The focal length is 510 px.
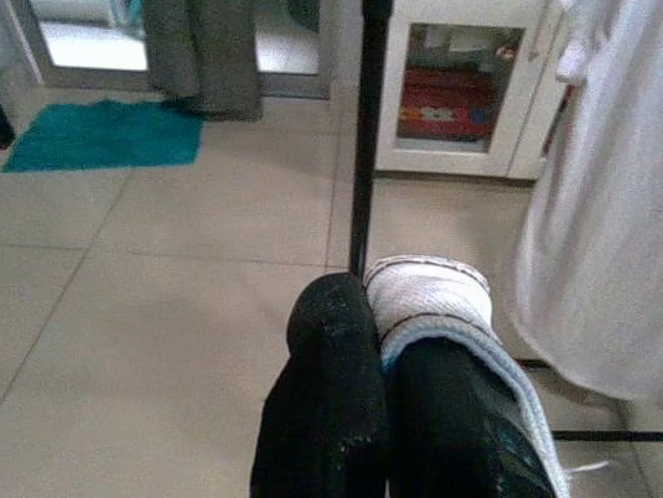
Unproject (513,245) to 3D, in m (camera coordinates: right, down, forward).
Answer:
(0.269, -0.005, 0.739)

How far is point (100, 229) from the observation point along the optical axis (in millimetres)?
1096

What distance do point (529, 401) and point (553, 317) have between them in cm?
71.6

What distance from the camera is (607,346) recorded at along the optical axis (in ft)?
2.246

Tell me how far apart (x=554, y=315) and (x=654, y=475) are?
0.343 m

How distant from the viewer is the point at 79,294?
978mm

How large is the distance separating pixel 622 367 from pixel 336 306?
0.752 meters

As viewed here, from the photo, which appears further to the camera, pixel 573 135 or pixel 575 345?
pixel 575 345

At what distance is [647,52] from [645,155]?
0.106 metres

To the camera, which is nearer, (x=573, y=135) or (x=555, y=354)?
(x=573, y=135)

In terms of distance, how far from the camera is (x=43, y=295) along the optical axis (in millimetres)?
970

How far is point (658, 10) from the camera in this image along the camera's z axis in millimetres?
466

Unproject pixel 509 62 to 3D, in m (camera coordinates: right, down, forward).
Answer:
(0.366, -0.382, 1.032)

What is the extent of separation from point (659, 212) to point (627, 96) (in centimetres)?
13.5

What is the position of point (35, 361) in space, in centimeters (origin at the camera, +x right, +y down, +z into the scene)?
(-52.2, 19.8, 88.2)

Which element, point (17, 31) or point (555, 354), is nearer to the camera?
point (555, 354)

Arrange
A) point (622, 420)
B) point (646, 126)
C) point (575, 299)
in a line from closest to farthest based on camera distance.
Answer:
point (646, 126)
point (575, 299)
point (622, 420)

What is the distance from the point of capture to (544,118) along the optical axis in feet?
3.529

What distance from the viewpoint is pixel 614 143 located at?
548 millimetres

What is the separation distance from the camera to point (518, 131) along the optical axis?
1.110 meters

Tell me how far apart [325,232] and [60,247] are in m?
0.559

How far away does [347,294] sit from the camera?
0.259ft

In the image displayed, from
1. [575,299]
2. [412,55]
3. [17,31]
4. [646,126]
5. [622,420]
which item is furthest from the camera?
[17,31]
